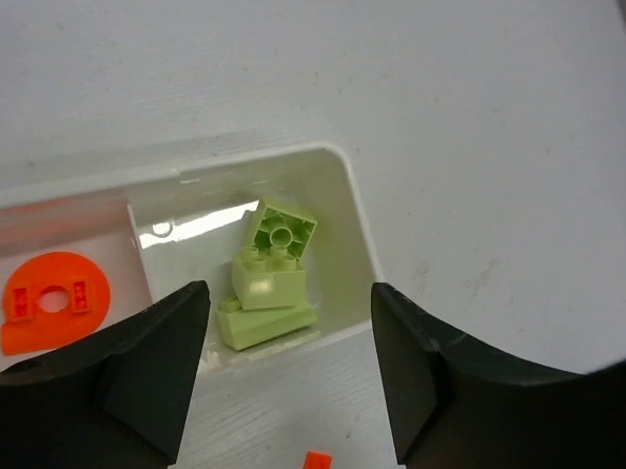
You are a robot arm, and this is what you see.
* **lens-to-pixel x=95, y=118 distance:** 228 mm.
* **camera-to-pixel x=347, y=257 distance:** 229 mm.
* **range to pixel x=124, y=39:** 240 mm.
